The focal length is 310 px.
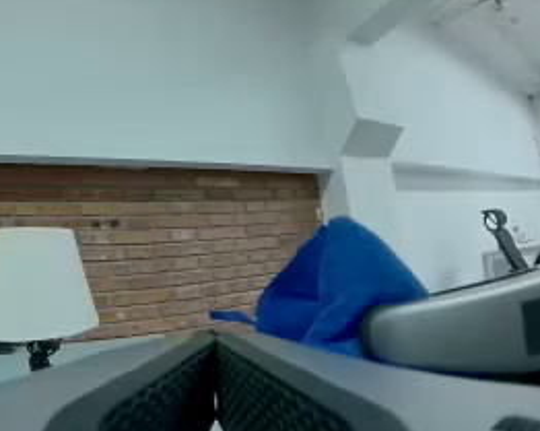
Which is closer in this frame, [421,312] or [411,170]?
[421,312]

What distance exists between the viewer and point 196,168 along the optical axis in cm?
129.6

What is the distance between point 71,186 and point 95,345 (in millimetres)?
616

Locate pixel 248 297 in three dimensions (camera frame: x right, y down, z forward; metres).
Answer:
(-0.094, 0.381, 1.426)

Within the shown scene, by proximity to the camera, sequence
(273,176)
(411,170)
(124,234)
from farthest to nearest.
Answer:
(411,170) > (273,176) > (124,234)

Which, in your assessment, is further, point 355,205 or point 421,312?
point 355,205

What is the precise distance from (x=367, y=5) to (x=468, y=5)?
214.1 cm

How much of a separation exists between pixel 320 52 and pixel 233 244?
3.873ft

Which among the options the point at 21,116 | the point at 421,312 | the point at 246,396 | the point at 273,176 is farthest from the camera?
the point at 273,176

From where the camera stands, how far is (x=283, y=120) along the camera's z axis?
1533mm

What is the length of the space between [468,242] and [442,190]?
22.49 inches

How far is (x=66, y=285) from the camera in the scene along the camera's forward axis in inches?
17.48

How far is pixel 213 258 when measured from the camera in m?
1.358

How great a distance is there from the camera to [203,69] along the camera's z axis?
4.330 ft

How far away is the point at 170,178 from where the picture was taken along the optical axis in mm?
1297

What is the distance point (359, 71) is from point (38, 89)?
1.567 m

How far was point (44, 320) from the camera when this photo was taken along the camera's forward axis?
15.54 inches

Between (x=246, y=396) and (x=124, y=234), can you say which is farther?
(x=124, y=234)

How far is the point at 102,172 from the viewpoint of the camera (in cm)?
113.6

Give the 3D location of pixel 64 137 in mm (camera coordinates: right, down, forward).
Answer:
(-740, -276, 948)

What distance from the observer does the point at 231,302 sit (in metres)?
1.378

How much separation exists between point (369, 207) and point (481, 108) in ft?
8.454

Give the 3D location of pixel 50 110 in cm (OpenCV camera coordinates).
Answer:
(-80.6, -38.0, 92.6)
